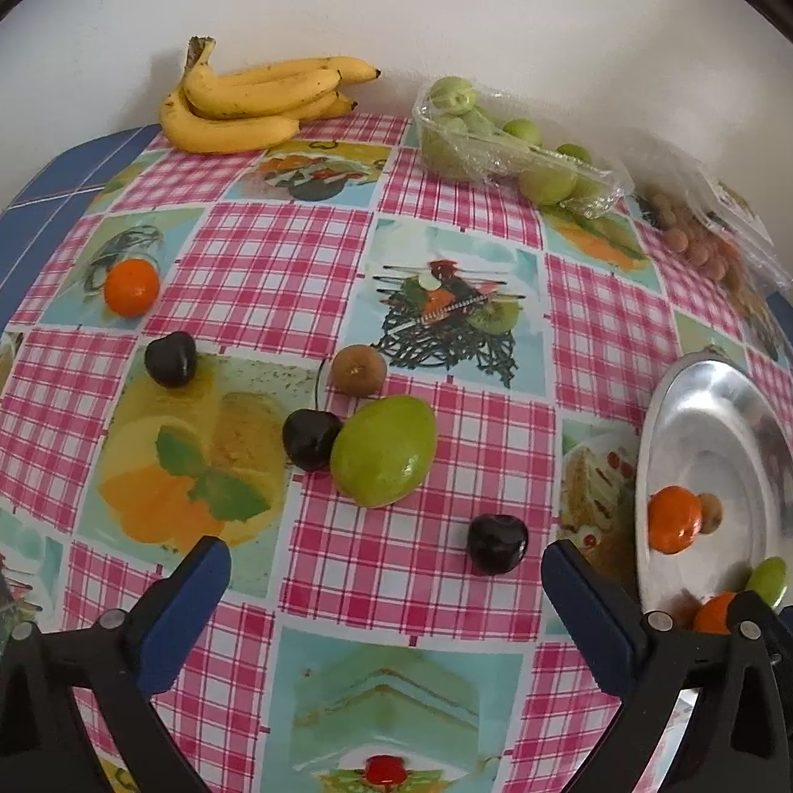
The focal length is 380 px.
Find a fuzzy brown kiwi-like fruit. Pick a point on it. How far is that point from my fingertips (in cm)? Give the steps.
Where the fingertips would meet: pixel (382, 527), depth: about 13.1 cm
Fuzzy brown kiwi-like fruit: pixel (357, 365), depth: about 17.0 cm
Ahead = object depth - fingertip depth = 17.0 - 13.1 = 3.9 cm
Right of the fingertips: about -1.1 cm
Down from the fingertips: about -6.4 cm
Total distance = sqrt(ahead^2 + right^2 + down^2) = sqrt(3.9^2 + (-1.1)^2 + (-6.4)^2) = 7.6 cm
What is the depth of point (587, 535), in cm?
17.3
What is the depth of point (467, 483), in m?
0.179
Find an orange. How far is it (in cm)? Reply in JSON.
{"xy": [673, 507], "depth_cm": 15.2}
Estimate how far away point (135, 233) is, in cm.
22.3
